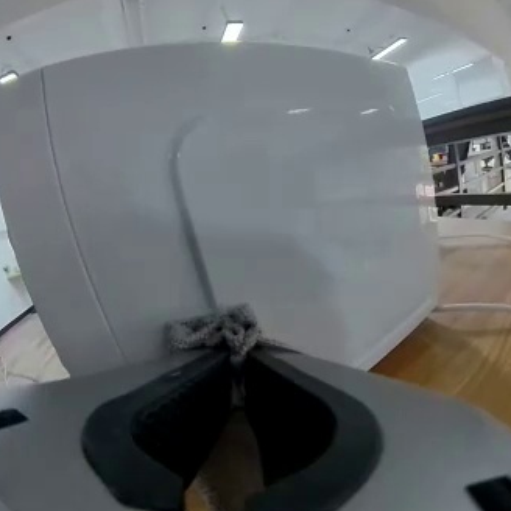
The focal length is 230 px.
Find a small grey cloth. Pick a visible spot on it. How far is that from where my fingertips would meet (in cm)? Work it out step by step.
Where the fingertips would meet: at (230, 340), depth: about 10.7 cm
Small grey cloth: at (236, 329), depth: about 9.0 cm
Forward = object depth - fingertip depth = 9.0 - 10.7 = -1.7 cm
Right of the fingertips: about 0.3 cm
Down from the fingertips: about -1.3 cm
Total distance = sqrt(forward^2 + right^2 + down^2) = sqrt((-1.7)^2 + 0.3^2 + (-1.3)^2) = 2.2 cm
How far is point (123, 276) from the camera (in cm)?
9.0
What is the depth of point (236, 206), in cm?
10.8
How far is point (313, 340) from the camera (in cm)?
13.4
